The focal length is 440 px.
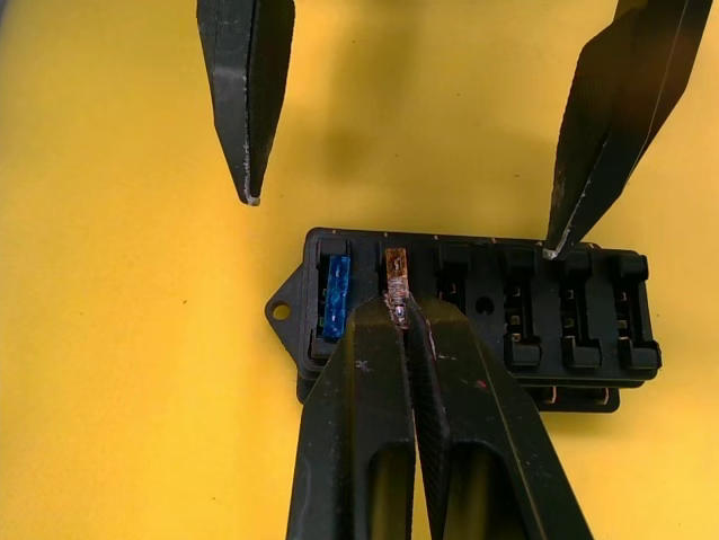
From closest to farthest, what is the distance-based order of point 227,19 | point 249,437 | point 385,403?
point 385,403, point 227,19, point 249,437

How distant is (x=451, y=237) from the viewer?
13.0 cm

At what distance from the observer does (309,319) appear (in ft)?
0.387

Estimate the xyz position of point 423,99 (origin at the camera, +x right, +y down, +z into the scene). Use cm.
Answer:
(2.3, -6.1, 15.8)

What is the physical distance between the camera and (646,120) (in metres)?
0.092

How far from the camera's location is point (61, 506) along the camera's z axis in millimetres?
117

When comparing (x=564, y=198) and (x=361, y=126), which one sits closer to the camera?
(x=564, y=198)

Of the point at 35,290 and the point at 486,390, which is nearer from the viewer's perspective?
the point at 486,390

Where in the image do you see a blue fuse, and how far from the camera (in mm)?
[334,295], 118 mm

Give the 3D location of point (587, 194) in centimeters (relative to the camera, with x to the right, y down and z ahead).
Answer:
(5.2, -1.7, 10.0)

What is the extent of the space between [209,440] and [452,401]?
8.7 cm

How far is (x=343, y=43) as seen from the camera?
0.525 ft

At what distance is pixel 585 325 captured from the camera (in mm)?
123

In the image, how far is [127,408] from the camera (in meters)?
0.124

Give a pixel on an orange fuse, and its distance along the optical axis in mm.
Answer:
(396, 282), 104 mm

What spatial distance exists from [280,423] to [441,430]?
7.6 cm

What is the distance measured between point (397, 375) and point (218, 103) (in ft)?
0.227

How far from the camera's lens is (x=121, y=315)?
0.427 ft

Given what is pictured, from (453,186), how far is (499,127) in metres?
0.030
